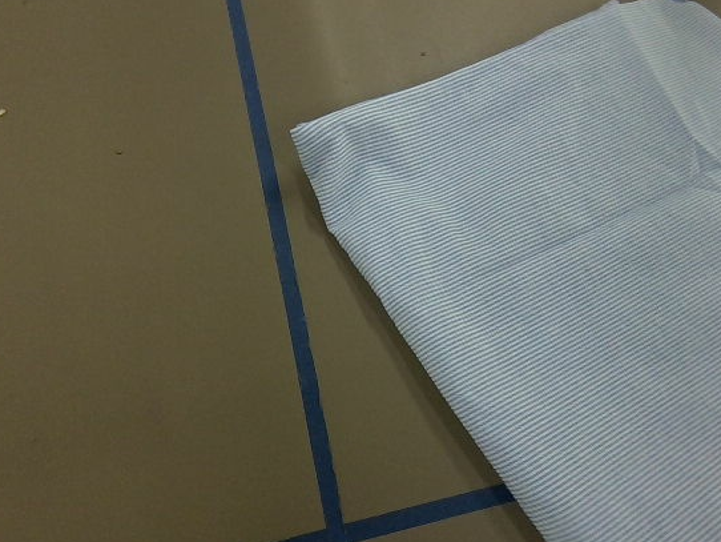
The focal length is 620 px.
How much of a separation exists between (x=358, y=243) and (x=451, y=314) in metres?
0.070

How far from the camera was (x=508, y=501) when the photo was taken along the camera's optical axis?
1.086ft

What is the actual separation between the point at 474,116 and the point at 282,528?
0.906ft

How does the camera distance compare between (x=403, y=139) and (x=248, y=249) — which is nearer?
(x=248, y=249)

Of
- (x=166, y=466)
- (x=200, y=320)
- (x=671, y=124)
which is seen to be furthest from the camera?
(x=671, y=124)

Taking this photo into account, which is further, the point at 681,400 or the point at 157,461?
the point at 681,400

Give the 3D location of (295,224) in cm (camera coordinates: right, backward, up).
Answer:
(-3.9, -37.2, 2.8)

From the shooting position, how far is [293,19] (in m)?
0.422

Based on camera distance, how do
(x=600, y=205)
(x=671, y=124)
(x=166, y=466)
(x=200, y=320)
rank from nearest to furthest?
(x=166, y=466) → (x=200, y=320) → (x=600, y=205) → (x=671, y=124)

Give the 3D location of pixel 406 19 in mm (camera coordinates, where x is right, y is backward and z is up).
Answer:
(32, -432, 176)

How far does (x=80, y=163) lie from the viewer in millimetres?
370

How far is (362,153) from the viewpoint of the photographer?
39.0 cm

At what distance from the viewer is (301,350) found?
1.136 feet

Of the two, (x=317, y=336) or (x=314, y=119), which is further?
(x=314, y=119)

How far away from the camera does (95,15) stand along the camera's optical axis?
40.6cm

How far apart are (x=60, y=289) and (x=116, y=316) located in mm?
35

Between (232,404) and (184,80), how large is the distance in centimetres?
20.8

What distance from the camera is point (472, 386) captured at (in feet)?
1.141

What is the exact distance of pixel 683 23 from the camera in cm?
45.9

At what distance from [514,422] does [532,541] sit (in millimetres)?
61

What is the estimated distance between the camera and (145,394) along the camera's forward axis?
330mm

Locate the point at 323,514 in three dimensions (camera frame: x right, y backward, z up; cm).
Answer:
(-1.9, -31.9, -12.5)

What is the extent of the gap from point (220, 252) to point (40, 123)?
138 mm
